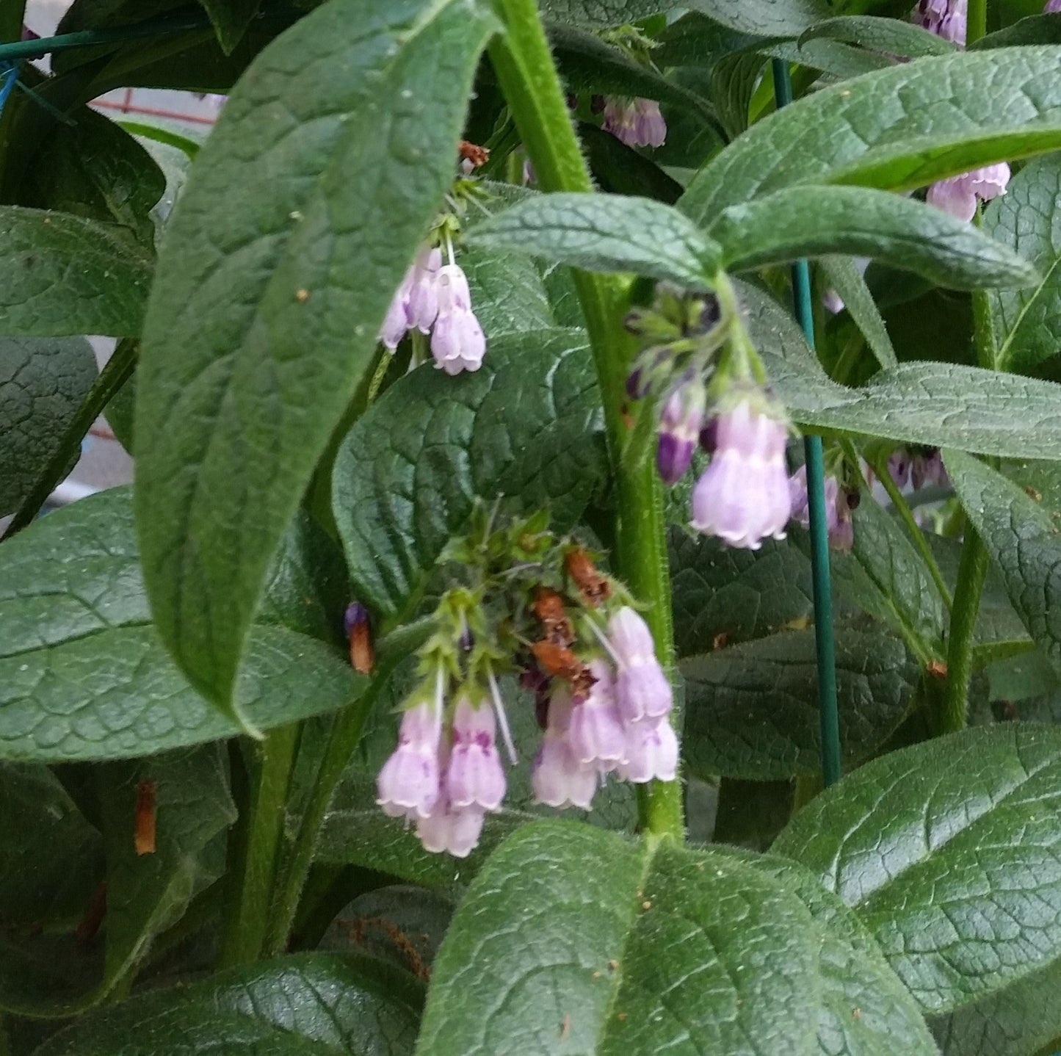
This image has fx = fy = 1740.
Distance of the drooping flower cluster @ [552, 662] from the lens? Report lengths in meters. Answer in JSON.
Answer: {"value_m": 0.318}
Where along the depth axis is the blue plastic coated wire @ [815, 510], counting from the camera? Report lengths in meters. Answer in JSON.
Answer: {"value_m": 0.415}
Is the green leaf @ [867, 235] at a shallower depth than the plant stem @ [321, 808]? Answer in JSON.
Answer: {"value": true}
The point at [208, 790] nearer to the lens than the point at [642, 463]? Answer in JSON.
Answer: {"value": false}
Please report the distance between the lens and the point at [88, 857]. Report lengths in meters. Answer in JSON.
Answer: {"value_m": 0.450}
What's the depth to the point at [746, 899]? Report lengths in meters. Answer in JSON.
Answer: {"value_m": 0.306}
